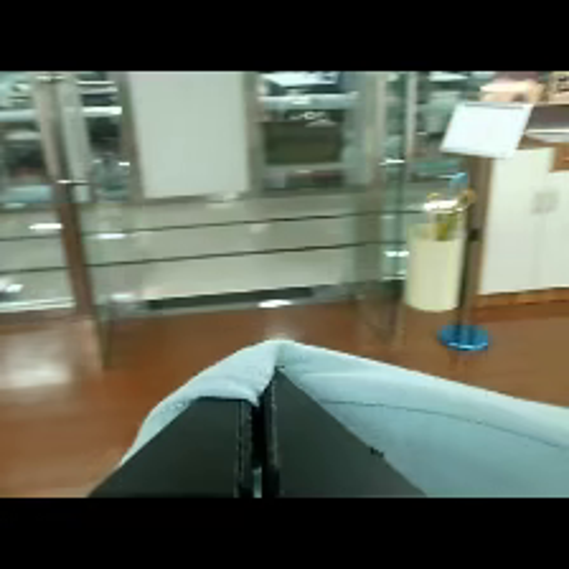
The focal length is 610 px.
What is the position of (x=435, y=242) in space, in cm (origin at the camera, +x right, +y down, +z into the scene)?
(68.8, -20.9, 246.1)

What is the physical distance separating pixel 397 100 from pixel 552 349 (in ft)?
3.666

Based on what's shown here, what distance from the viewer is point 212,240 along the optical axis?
2518mm

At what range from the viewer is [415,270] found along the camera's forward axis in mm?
2554

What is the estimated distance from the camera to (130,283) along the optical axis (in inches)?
99.97

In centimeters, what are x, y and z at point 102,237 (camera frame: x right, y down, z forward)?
(-64.7, -22.7, 243.7)

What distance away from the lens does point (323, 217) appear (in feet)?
8.270

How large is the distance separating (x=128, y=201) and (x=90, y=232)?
19.7cm

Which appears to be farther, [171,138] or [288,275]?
[288,275]

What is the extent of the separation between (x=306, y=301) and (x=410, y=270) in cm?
46.2

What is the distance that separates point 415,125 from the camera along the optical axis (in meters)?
2.326

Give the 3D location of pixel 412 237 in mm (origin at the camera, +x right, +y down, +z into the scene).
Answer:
(608, -234, 2511)

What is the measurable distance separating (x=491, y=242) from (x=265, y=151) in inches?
40.37

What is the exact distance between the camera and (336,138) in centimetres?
235.9

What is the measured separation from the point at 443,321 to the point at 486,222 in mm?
445

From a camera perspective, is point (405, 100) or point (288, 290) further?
point (288, 290)

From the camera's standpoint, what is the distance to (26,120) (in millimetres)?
2112

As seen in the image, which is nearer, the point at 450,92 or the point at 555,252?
the point at 450,92

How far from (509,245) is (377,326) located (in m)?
0.664

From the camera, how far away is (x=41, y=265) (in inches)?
94.09

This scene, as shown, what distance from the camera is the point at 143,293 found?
2.573 metres
